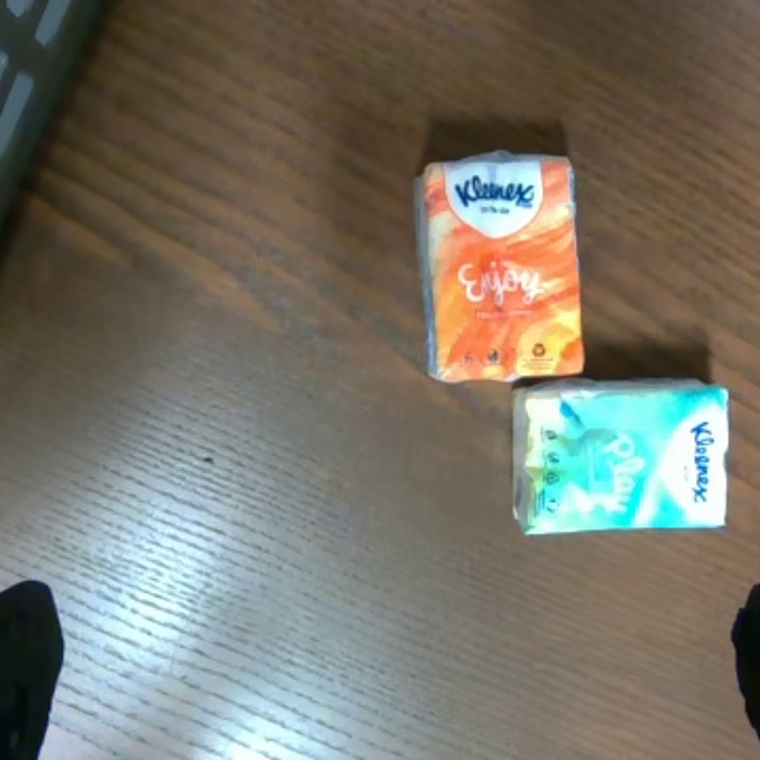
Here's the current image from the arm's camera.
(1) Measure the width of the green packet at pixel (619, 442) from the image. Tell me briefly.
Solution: 5 centimetres wide.
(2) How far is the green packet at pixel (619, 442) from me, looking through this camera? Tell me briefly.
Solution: Around 24 centimetres.
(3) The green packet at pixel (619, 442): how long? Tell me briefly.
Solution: 7 centimetres, roughly.
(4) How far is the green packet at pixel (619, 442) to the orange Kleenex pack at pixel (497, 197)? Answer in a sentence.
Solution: They're about 9 centimetres apart.
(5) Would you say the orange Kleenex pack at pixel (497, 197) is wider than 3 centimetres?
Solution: yes
